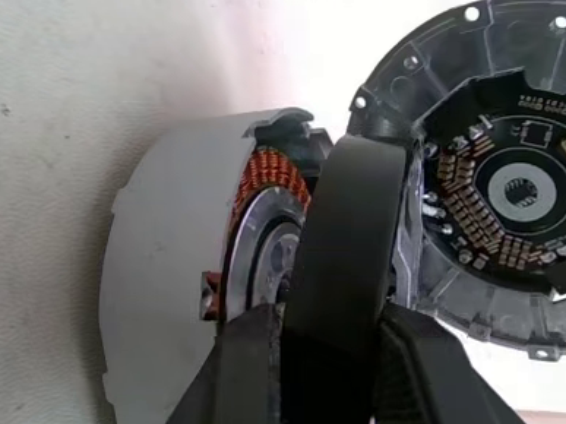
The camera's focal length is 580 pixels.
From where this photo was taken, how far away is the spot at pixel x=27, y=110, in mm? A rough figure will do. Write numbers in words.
one hundred two millimetres
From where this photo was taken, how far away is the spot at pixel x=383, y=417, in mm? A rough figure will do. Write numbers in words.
seventy-nine millimetres
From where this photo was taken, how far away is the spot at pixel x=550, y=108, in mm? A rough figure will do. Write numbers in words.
one hundred thirty-eight millimetres
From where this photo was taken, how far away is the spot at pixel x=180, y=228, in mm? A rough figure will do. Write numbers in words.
one hundred twelve millimetres
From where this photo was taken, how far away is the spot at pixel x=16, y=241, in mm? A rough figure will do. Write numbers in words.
ninety-seven millimetres
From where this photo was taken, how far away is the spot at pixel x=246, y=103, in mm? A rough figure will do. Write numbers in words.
one hundred eighty-four millimetres
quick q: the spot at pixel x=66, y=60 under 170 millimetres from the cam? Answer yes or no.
yes
